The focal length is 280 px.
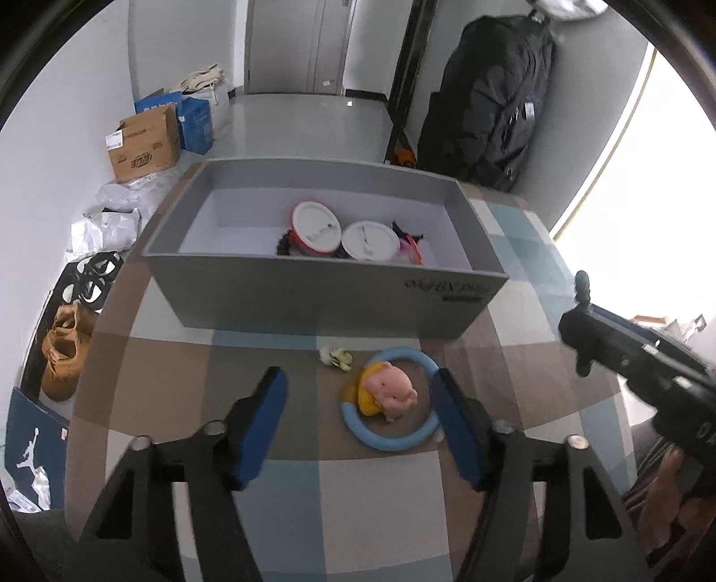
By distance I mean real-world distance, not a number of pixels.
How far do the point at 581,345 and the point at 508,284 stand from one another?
129 millimetres

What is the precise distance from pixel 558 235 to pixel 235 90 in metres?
2.584

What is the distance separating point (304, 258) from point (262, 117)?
184.7cm

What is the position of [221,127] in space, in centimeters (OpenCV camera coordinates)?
(-73.9, -96.9, 113.7)

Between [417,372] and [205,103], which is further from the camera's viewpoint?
[205,103]

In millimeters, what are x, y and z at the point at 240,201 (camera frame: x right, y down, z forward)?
(-86, -77, 182)

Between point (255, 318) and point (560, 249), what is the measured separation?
0.509m

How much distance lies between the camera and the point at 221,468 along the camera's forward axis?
5.9 cm

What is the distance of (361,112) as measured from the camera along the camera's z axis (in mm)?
1644

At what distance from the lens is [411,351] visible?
0.153m

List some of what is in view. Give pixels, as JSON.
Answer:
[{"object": "blue ring", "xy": [394, 443]}]

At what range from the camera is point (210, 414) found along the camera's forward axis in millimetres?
123

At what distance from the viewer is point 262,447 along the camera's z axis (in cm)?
7.9

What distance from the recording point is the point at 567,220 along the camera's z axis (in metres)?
0.353

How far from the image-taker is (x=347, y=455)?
0.408 ft

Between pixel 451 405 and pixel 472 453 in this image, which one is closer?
pixel 472 453

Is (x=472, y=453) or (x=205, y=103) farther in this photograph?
(x=205, y=103)

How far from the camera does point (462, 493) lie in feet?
0.381
